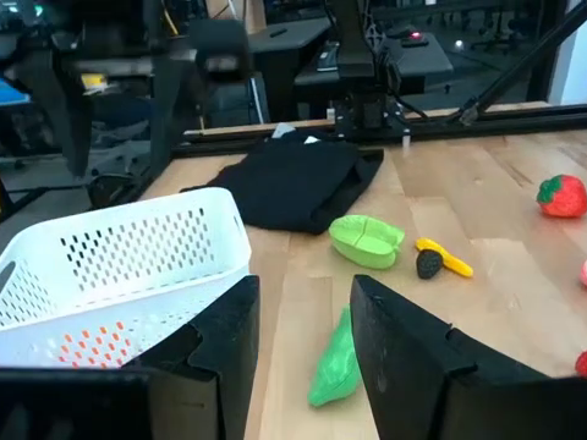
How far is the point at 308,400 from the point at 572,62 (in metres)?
3.715

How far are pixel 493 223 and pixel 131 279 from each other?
38.7cm

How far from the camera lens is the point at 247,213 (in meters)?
0.491

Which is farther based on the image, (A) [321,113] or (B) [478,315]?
(A) [321,113]

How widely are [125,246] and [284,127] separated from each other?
394 mm

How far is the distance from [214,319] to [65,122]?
0.243 metres

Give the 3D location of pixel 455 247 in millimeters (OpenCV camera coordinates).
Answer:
(163, 28, 408)

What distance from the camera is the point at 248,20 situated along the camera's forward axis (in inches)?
44.69

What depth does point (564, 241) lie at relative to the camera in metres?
0.399

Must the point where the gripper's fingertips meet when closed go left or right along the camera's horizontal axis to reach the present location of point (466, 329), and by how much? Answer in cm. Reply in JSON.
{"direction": "right", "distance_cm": 12.9}

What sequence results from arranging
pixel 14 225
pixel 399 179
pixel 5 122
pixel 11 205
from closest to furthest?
pixel 399 179
pixel 14 225
pixel 11 205
pixel 5 122

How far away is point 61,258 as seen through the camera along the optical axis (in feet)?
1.182

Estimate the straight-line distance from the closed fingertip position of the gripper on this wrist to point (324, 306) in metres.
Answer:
0.245

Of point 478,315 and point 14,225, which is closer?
point 478,315

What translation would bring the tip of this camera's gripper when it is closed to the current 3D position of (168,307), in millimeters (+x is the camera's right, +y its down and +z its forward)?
(-86, 37, 145)

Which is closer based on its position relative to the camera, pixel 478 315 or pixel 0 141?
pixel 478 315

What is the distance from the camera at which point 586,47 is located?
2953 millimetres

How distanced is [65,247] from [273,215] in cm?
22.4

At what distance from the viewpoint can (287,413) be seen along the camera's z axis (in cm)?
25.8

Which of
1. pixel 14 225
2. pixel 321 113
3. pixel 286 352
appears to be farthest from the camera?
pixel 14 225

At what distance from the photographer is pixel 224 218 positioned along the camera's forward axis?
0.372m

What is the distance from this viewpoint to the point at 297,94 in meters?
0.978

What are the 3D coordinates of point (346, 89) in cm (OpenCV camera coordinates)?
(8.8, -21.8, 67.1)

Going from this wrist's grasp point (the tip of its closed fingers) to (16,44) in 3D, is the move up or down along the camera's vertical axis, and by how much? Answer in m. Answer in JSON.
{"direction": "up", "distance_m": 0.134}

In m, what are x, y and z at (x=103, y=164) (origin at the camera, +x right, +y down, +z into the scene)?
(-1.531, -0.448, 3.097)

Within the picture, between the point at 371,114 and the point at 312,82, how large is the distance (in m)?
0.324

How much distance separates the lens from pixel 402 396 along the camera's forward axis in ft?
0.242
